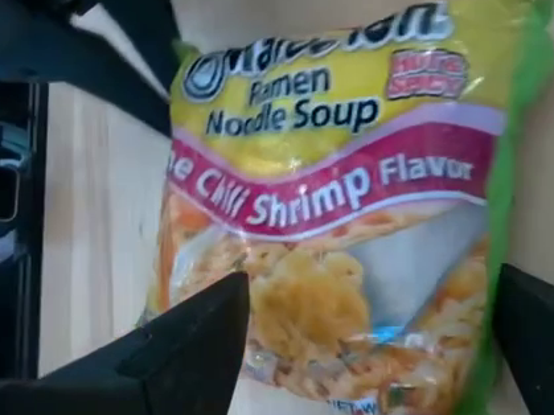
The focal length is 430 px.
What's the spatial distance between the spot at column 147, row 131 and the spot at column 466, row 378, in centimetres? 19.8 centimetres
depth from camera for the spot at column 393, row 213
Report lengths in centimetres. 9.6 centimetres
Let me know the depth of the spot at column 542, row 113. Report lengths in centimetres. 10.0 centimetres
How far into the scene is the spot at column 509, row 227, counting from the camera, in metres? 0.101 metres
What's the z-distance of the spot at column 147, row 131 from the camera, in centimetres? 23.5 centimetres
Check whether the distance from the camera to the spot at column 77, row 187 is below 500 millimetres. yes
